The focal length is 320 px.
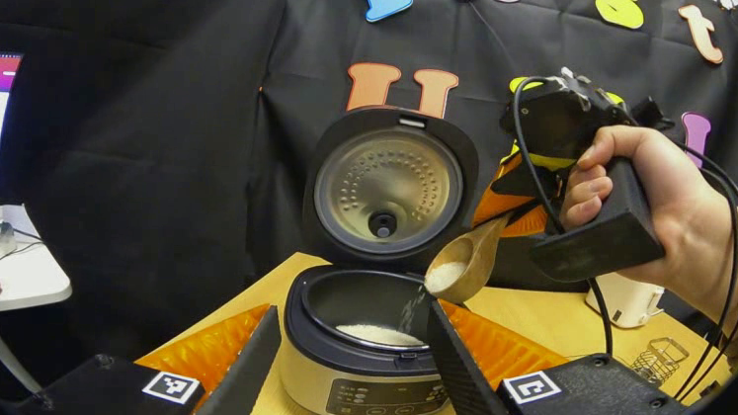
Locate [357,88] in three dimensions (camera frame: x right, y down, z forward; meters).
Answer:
(-0.032, -0.378, 0.827)

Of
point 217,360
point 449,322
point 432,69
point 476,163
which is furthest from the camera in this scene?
point 432,69

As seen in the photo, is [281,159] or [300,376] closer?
[300,376]

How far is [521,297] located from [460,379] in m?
0.72

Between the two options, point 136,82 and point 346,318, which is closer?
point 346,318

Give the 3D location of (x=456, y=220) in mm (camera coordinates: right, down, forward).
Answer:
(117, 22, 408)

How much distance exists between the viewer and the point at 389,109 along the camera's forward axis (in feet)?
1.07

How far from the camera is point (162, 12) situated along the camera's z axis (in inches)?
20.97

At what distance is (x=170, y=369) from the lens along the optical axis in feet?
0.27

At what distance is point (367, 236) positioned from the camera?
16.71 inches

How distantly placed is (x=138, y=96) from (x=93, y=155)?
20.7 cm

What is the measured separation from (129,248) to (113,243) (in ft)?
0.17

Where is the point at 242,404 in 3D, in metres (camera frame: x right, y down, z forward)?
(-0.043, 0.080, 0.084)

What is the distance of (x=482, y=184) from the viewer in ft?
2.42

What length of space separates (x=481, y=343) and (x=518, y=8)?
3.121ft

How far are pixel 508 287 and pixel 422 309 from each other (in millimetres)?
502

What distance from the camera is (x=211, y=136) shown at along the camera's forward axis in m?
0.79

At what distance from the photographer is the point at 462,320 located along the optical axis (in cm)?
13.4

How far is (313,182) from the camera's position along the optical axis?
1.216ft

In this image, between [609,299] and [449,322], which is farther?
[609,299]

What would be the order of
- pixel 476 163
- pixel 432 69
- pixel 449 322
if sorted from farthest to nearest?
pixel 432 69 → pixel 476 163 → pixel 449 322

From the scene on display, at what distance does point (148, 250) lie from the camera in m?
0.71

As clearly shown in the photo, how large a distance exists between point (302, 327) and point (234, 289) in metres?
0.81
